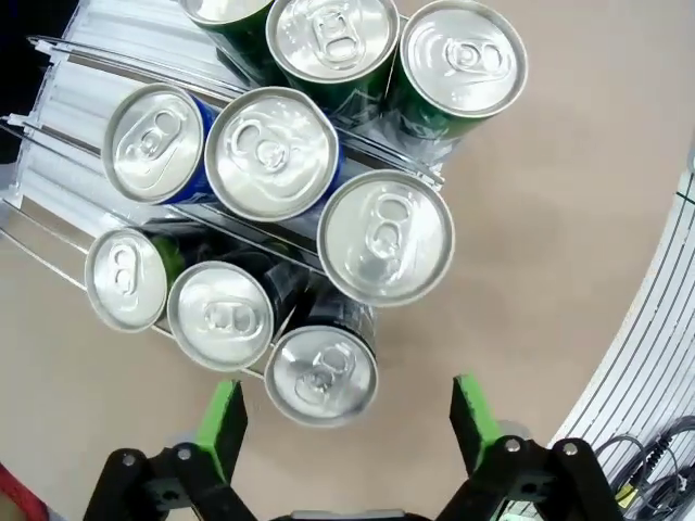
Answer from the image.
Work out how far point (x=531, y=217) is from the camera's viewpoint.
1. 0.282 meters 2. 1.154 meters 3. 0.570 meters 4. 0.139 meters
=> 1.
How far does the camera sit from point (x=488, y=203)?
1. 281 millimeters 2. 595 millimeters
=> 1.
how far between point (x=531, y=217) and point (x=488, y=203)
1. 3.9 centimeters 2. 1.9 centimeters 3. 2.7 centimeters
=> 1.
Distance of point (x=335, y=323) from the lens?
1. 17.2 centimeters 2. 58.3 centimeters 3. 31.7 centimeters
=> 1.
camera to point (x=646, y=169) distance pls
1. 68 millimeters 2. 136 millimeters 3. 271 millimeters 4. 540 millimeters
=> 3.
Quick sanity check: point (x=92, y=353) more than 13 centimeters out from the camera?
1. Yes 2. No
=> 1.
